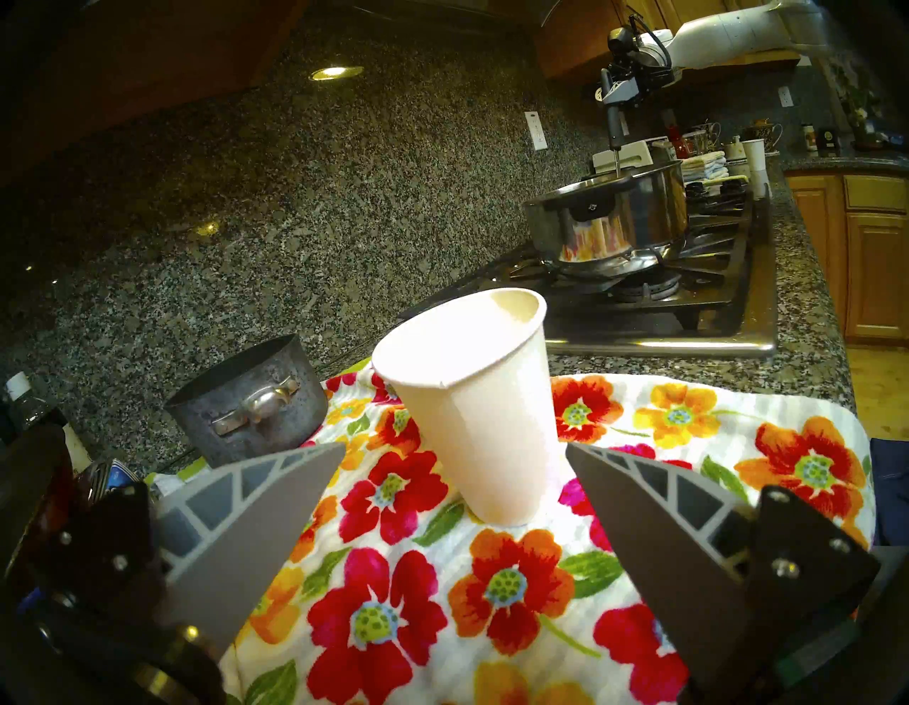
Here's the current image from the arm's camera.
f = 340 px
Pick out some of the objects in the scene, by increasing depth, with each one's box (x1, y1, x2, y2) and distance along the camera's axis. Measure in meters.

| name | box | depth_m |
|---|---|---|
| white paper cup | [372, 288, 564, 526] | 0.120 |
| floral dish towel | [222, 367, 875, 705] | 0.165 |
| gas stovetop | [399, 192, 777, 357] | 0.259 |
| stainless steel pot | [165, 334, 328, 468] | 0.305 |
| stainless steel pot | [523, 161, 687, 279] | 0.323 |
| white paper cup | [741, 139, 766, 172] | 0.962 |
| folded towel stack | [682, 151, 729, 183] | 0.991 |

